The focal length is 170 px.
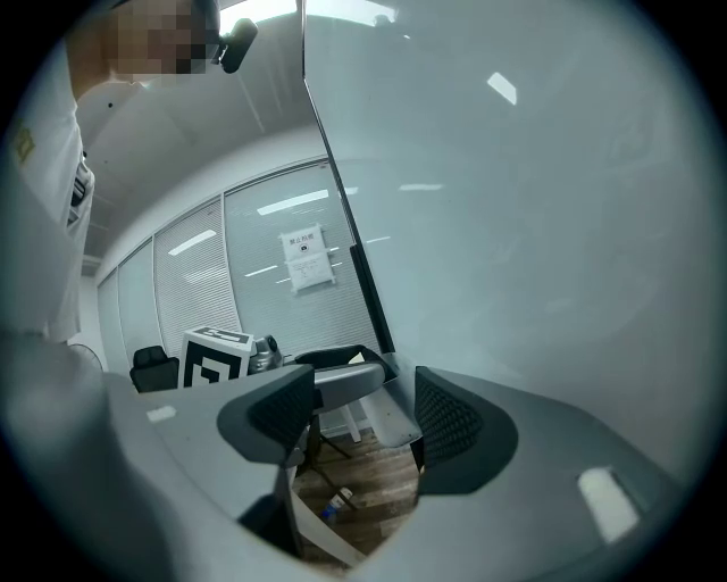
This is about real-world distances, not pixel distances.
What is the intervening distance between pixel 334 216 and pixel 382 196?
1.254 metres

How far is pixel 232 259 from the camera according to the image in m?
1.178

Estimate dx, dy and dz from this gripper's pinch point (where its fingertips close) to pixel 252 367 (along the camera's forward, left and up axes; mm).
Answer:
(26, 95, -20)

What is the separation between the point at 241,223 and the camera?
1202 mm

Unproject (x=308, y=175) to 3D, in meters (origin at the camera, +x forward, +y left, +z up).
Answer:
(1.281, 0.478, 0.960)

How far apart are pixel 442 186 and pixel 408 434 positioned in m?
0.231

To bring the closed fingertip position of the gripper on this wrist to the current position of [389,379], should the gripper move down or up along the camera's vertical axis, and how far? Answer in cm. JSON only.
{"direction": "down", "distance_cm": 4.4}

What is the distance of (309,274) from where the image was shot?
1223mm

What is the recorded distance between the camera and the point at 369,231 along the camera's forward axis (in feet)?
0.671

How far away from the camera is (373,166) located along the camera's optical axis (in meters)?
0.140

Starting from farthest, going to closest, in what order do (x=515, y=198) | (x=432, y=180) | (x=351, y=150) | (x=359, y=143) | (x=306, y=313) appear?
(x=306, y=313) → (x=351, y=150) → (x=359, y=143) → (x=432, y=180) → (x=515, y=198)

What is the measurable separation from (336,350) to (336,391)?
0.293ft

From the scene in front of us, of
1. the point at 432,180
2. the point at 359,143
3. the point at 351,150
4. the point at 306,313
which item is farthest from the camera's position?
the point at 306,313

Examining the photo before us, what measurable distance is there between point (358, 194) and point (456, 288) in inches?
6.70

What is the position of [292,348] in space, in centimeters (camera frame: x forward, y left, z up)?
(118.5, 53.4, -45.0)

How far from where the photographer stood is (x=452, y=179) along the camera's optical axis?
0.070m

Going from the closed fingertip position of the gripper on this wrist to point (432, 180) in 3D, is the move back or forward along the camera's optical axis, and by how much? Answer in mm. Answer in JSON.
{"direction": "back", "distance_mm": 24}

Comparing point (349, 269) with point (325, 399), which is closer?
point (325, 399)

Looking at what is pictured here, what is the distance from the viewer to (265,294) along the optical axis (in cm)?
118.9

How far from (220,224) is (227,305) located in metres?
0.706

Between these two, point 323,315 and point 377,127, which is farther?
point 323,315

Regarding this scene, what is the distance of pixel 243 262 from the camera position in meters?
1.187

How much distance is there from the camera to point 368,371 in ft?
0.475

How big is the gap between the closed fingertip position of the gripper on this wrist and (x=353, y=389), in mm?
46

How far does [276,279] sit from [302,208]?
1.942 ft

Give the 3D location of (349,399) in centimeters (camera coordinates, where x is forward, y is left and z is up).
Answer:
(13.4, 1.3, -9.7)

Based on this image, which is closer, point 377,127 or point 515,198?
point 515,198
